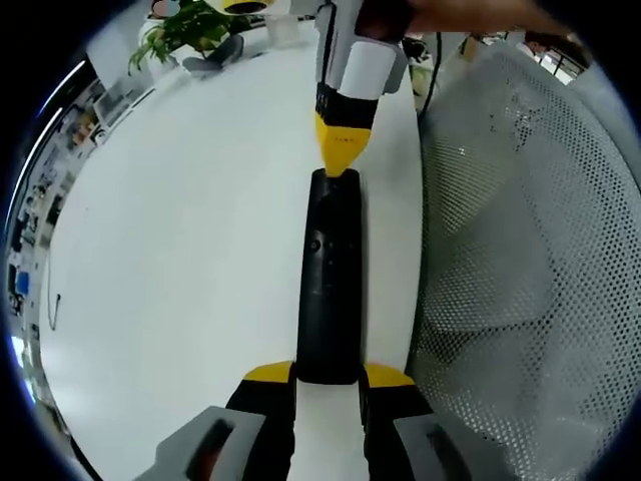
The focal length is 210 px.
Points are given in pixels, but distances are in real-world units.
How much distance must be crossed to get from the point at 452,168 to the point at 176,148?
0.332 metres

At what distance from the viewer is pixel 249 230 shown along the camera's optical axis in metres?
0.155

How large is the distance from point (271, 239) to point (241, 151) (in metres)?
0.115

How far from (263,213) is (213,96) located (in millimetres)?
308

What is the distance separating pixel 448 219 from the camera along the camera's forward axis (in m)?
0.153

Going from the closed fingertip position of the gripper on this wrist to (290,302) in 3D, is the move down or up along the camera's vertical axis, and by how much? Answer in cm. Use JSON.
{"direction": "up", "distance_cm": 2.1}

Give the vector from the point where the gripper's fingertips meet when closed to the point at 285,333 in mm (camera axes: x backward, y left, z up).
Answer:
(-6, 27, 2)

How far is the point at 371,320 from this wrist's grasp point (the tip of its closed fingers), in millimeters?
31

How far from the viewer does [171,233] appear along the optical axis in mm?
160

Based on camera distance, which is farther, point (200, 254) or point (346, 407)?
point (200, 254)

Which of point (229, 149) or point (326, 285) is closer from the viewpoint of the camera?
point (326, 285)

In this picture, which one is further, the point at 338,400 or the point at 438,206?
the point at 438,206

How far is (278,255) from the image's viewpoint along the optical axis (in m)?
0.148

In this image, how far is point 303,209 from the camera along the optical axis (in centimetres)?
15.9

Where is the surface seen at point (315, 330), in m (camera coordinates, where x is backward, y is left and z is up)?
(-0.113, 0.009, -0.040)

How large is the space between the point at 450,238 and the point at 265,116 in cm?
24.1

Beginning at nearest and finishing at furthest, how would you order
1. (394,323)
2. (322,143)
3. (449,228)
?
(322,143), (394,323), (449,228)

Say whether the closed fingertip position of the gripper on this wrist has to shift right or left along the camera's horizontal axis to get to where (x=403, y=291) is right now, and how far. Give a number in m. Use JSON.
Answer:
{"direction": "right", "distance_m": 0.051}

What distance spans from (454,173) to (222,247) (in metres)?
0.204

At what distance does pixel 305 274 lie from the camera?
12.8 cm

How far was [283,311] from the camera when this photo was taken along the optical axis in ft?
0.442

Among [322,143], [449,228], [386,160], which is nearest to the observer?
[322,143]

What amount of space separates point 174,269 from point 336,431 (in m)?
0.180

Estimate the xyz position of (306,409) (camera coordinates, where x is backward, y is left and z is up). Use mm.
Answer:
(-113, 16, -99)

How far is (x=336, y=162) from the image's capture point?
0.119m

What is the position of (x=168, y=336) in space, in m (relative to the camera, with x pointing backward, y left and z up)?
(-0.129, 0.136, -0.065)

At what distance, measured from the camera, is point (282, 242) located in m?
0.151
